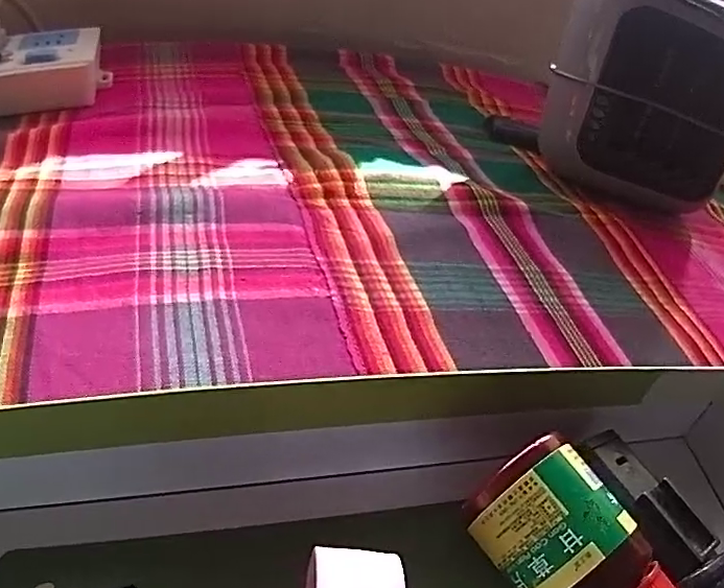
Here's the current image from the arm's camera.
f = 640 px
Looking at this photo, what's the depth of the box at pixel column 716, row 417?
Answer: approximately 18.3 centimeters
Next, the distance between the box at pixel column 716, row 417 and point column 29, row 546.
Answer: approximately 20.0 centimeters
Say the depth of point column 439, row 186.
Answer: approximately 29.1 centimeters
Say the depth of point column 57, row 402.
Answer: approximately 11.6 centimeters
Which is closer: point column 545, row 391, point column 51, row 316?
Answer: point column 545, row 391
Estimate the true distance between point column 362, row 582 and point column 529, row 37.
Answer: approximately 47.4 centimeters
Which is closest to the camera between point column 29, row 546 and point column 529, row 37?
Answer: point column 29, row 546
